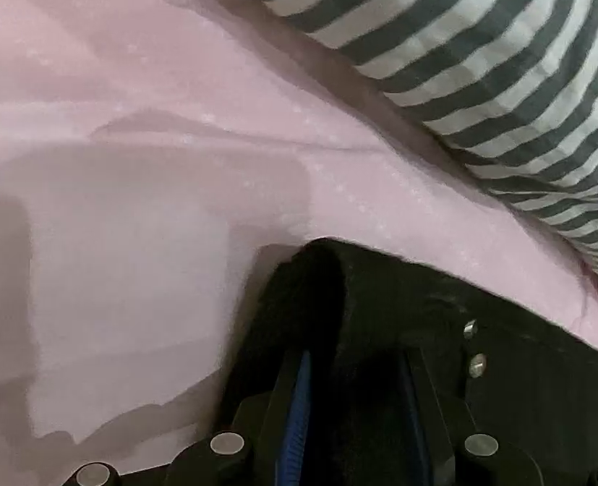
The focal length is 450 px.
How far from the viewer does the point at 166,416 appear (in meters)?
0.10

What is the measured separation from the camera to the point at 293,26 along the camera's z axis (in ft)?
0.45

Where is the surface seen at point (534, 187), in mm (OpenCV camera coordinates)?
(105, -25, 179)

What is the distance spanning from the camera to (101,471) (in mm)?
70

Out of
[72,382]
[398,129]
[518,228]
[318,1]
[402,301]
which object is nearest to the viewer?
[72,382]

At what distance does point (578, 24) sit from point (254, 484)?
16.3cm

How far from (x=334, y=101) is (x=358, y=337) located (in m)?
0.08

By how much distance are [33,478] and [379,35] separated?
149mm

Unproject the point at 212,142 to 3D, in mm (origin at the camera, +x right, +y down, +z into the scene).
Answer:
(-24, -28, 121)

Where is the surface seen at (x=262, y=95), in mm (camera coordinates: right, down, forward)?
(-12, -45, 132)

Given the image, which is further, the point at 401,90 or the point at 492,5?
the point at 401,90

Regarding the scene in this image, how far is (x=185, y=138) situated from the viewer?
0.12 metres

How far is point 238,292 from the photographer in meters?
0.12

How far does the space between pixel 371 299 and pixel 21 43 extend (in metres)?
0.12

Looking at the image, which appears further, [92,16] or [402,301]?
[402,301]

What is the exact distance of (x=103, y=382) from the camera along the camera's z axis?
9.5cm

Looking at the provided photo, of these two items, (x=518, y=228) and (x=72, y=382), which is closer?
(x=72, y=382)

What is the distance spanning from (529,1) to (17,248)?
154 mm

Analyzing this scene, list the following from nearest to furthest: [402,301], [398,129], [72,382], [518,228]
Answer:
1. [72,382]
2. [402,301]
3. [398,129]
4. [518,228]

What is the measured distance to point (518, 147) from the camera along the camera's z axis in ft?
0.49

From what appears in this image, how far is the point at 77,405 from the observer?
3.53 inches

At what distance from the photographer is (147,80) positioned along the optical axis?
0.360 ft

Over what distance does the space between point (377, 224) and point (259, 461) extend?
3.94 inches
